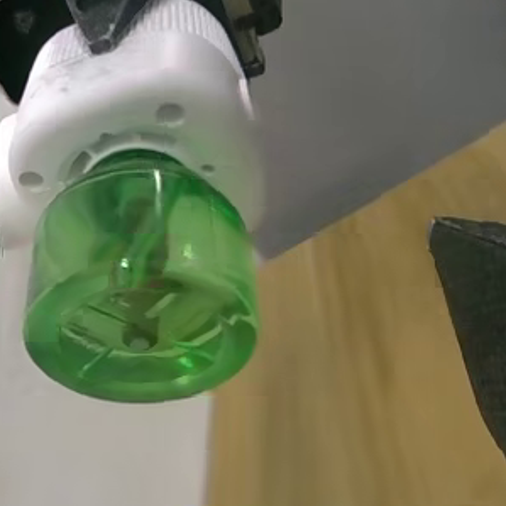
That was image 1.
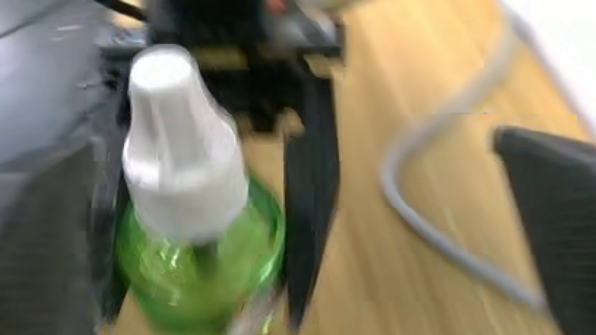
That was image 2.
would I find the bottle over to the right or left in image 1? Left
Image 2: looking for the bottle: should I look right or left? Left
